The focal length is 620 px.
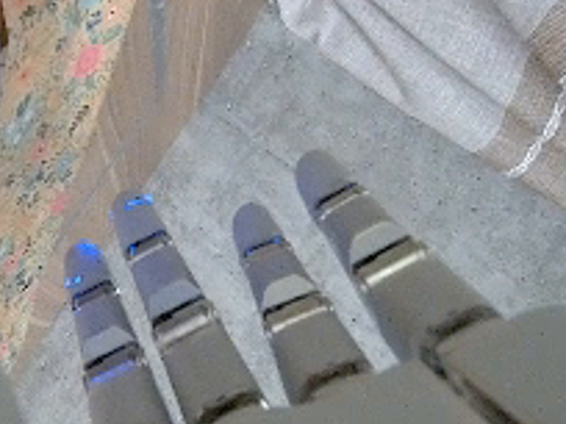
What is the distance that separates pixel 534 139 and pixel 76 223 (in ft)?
1.836

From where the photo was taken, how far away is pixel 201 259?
33.54 inches

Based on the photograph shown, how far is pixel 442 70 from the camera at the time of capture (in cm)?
81.8

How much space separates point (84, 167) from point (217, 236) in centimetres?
35.0

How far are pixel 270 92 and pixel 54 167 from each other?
53.6cm

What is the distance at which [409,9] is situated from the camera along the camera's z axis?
0.763 metres

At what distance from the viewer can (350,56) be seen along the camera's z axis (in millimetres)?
871

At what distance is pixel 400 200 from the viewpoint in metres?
0.903

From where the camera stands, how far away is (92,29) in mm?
346

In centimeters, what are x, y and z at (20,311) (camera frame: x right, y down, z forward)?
(-23.2, 8.0, 50.5)

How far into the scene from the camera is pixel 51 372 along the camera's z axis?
2.574ft

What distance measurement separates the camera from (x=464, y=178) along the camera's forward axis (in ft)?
3.020

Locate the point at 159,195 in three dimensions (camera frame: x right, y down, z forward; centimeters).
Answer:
(-17.8, -2.1, 85.3)

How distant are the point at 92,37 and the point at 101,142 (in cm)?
19.6

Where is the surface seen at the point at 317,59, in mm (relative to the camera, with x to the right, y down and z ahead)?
(38, -196, 917)

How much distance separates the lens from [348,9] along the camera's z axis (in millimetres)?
806
